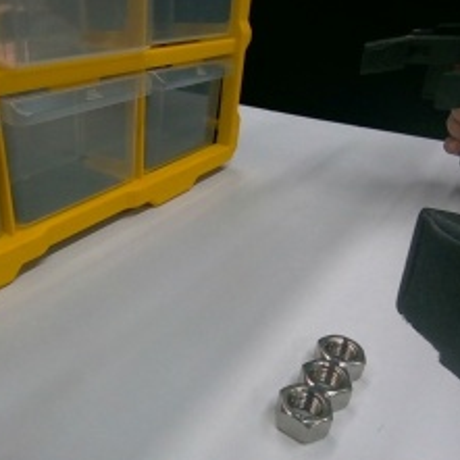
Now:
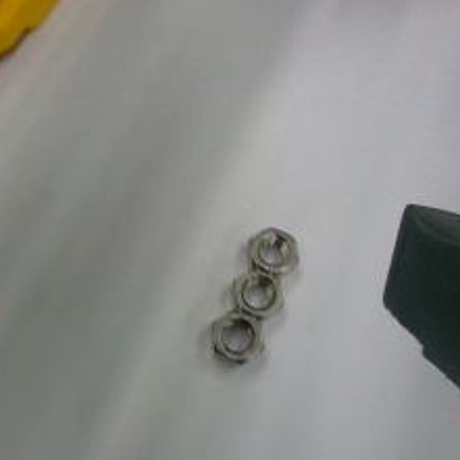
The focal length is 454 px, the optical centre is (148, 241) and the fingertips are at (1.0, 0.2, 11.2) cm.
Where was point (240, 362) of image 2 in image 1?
[307, 432]
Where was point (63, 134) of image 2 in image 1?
[162, 258]
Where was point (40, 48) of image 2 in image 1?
[155, 217]
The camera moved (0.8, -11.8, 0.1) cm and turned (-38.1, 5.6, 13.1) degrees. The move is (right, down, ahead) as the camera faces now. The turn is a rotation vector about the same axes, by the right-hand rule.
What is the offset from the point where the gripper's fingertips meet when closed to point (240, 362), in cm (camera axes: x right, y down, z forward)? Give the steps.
In image 1: (307, 432)
Lens distortion: small
With the camera's turn undone = (307, 432) rotated by (38.1, -5.6, -13.1) degrees = (257, 84)
Parallax in y = 84 - 362 = -278 px
Pixels from centre = 84 - 241 = -157 px
Depth = (focal length * move down - pixels from centre * move ahead) / parallax = (454 * (-11.8) - (-157) * 0.1) / (-278) = (-5357.2 - (-15.7)) / (-278) = -5341.5 / (-278) = 19.2 cm
Right of the camera = (x - centre x) * depth / focal length = (240 - 148) * 19.2 / 454 = 3.9 cm
Down from the camera = (y - centre y) * depth / focal length = (362 - 241) * 19.2 / 454 = 5.1 cm
From the fingertips = (right, down, depth) - fingertips = (3.9, 5.1, 19.2) - (1.0, 0.2, 11.2) = (2.9, 4.9, 8.0) cm
Would the fingertips close on that exact spot? no
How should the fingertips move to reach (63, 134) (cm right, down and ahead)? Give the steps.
In image 1: (162, 258)
Lens distortion: small
With the camera's turn undone = (162, 258) rotated by (38.1, -5.6, -13.1) degrees = (77, -84)
Parallax in y = -84 - 134 = -218 px
Pixels from centre = -84 - 241 = -325 px
Depth = (focal length * move down - pixels from centre * move ahead) / parallax = (454 * (-11.8) - (-325) * 0.1) / (-218) = (-5357.2 - (-32.5)) / (-218) = -5324.7 / (-218) = 24.4 cm
Right of the camera = (x - centre x) * depth / focal length = (63 - 148) * 24.4 / 454 = -4.6 cm
Down from the camera = (y - centre y) * depth / focal length = (134 - 241) * 24.4 / 454 = -5.8 cm
From the fingertips = (right, down, depth) - fingertips = (-4.6, -5.8, 24.4) - (1.0, 0.2, 11.2) = (-5.6, -6.0, 13.2) cm
Would the fingertips close on that exact spot? no
